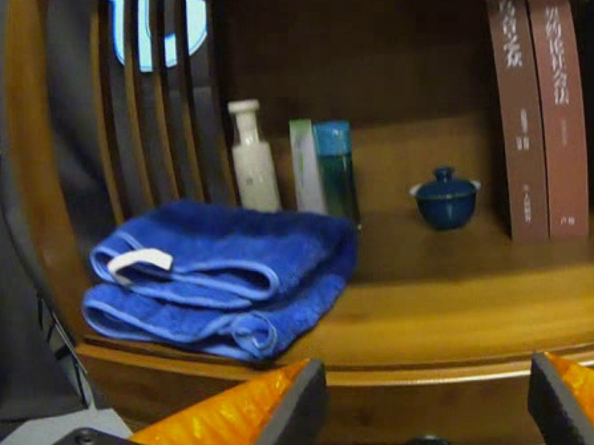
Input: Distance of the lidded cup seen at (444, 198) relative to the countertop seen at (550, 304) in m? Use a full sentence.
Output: The lidded cup seen at (444, 198) lies at a distance from the countertop seen at (550, 304) of about 0.185 meters.
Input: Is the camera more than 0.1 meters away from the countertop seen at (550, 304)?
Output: yes
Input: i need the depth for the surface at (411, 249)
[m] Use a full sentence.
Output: From the viewpoint of this photo, the surface at (411, 249) is 0.395 meters away.
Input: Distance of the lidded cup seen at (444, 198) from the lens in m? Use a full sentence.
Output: The lidded cup seen at (444, 198) sits 0.399 meters from the camera.
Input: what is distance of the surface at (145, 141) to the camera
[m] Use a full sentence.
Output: The image puts the surface at (145, 141) at a depth of 0.416 meters.
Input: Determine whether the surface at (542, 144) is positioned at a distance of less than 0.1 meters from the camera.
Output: no
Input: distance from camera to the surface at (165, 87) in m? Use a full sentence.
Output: Measured from the camera, the surface at (165, 87) is 0.445 meters away.
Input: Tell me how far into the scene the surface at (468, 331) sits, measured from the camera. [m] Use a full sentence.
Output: The surface at (468, 331) lies at roughly 0.240 meters from the camera.
